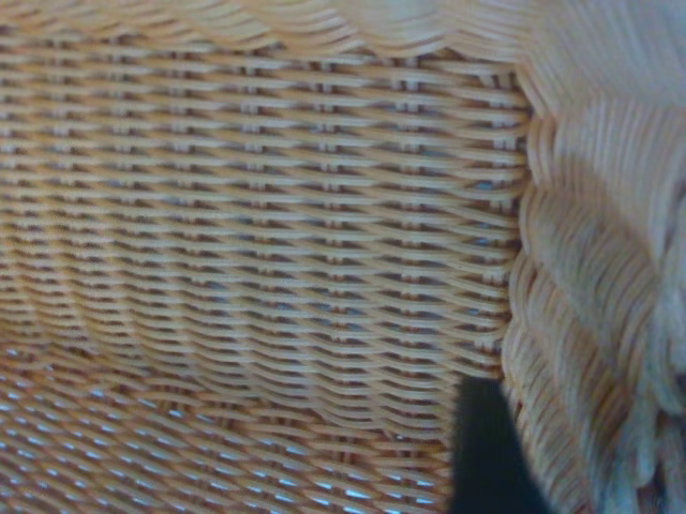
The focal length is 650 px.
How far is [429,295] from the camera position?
7.44 inches

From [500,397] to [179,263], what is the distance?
0.137 m

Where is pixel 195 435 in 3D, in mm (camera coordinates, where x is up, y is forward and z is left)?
(-61, 229, 50)

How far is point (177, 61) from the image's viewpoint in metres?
0.190

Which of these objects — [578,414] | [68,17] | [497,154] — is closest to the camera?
[578,414]

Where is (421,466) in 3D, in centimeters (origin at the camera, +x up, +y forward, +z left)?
(-6.5, 20.6, -2.6)

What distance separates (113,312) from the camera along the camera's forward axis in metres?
0.242

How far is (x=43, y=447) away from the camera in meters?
0.235

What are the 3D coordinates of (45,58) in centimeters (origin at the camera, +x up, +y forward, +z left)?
(6.4, 20.5, 9.1)

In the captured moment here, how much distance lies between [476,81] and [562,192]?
1.51 inches

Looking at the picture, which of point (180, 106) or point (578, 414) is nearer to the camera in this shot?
point (578, 414)

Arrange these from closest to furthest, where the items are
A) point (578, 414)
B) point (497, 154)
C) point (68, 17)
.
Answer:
point (578, 414) < point (497, 154) < point (68, 17)

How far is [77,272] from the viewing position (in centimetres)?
23.9

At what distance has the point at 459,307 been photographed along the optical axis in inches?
7.43

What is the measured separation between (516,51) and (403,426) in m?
0.120

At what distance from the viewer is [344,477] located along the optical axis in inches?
8.25

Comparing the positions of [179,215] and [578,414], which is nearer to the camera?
[578,414]

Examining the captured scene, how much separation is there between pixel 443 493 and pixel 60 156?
165 millimetres

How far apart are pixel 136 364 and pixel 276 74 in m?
0.125

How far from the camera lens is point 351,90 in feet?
0.576

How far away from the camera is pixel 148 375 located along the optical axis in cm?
24.4

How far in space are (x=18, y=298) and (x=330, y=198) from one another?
14.1cm
